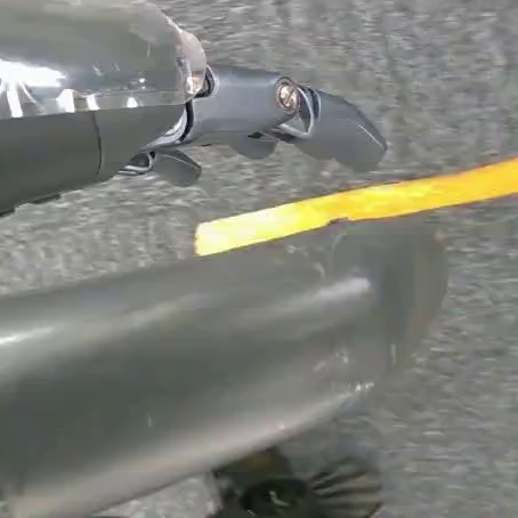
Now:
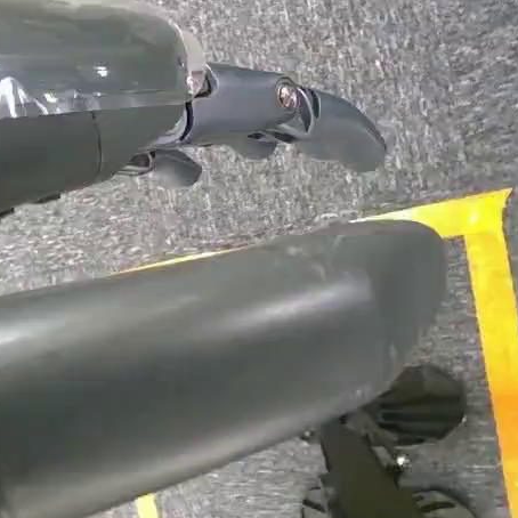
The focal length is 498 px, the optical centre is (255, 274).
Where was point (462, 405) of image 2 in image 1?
hidden
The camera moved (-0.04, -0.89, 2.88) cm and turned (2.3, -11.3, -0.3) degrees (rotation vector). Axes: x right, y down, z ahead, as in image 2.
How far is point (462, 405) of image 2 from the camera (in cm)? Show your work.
In image 1: hidden, so can't triangulate
Depth ≈ 38.0 cm
